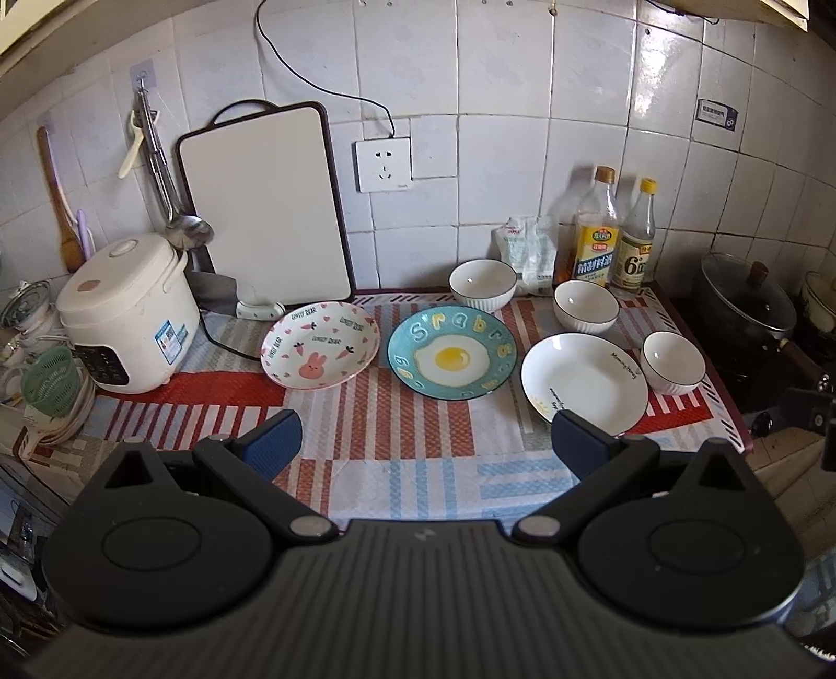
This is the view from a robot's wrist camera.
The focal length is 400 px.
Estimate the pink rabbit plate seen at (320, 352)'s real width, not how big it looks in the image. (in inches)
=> Around 7.9 in
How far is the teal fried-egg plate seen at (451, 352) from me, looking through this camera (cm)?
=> Around 62.9 cm
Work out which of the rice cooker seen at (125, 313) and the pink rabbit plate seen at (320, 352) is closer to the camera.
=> The rice cooker
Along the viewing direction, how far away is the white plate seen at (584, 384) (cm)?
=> Around 57.1 cm
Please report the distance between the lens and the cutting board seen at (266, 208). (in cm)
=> Around 61.3 cm
